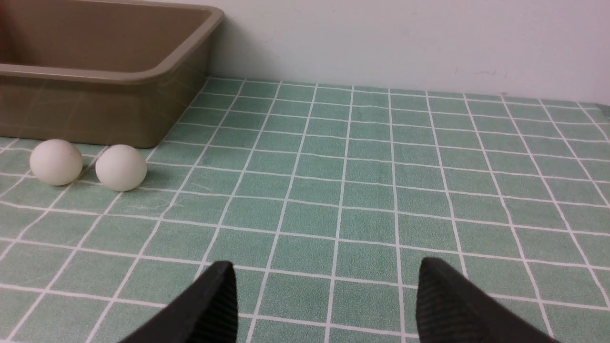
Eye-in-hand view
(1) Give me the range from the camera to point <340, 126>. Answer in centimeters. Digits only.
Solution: 48.5
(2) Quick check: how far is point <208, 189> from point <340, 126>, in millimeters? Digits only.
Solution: 173
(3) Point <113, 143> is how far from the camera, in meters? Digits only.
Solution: 0.429
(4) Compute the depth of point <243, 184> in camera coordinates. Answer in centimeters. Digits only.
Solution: 39.2
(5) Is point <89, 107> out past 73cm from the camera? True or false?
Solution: false
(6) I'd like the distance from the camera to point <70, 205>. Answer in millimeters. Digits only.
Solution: 362
